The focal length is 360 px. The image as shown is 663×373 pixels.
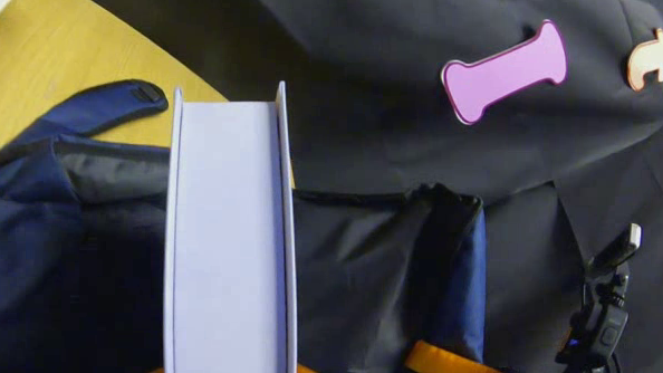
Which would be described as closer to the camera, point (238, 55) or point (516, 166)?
point (238, 55)

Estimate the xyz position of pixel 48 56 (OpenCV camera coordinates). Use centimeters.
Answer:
(-27.4, -16.6, 25.5)

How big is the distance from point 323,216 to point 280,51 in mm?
343

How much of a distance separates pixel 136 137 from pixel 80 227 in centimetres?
16.5

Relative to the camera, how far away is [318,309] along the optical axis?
22.3 cm

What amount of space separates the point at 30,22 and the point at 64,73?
0.295 ft

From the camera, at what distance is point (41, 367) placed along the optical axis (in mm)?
133

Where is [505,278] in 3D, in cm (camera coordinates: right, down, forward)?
(44.1, 23.4, 77.2)

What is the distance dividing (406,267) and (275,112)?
0.16 m

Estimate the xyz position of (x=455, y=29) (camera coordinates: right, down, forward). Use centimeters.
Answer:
(21.6, -28.2, 49.6)

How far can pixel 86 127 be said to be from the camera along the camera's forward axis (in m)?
0.26

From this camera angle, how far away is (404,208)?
0.26 metres

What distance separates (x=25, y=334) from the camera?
13.4cm

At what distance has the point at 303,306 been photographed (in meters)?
0.23

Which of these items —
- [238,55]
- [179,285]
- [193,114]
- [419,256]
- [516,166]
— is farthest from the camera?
[516,166]

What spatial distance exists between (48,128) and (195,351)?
0.866 feet

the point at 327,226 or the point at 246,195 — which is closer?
the point at 246,195

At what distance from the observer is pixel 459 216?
0.736 feet

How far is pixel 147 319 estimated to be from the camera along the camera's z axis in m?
0.20

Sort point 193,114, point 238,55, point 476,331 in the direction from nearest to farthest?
point 193,114 → point 476,331 → point 238,55

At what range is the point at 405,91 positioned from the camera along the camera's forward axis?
0.60m

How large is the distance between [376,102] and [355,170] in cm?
20.7
